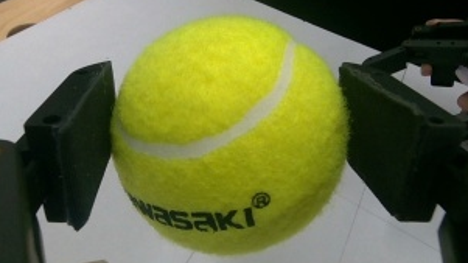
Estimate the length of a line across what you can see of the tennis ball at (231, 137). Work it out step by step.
True size ~ 5.5 cm
Endpoints: (177, 28), (282, 240)
Size in the image = sqrt((282 - 177)**2 + (240 - 28)**2) = 237 px
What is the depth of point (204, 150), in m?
0.065
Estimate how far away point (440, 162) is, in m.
0.073
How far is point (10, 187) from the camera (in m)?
0.062
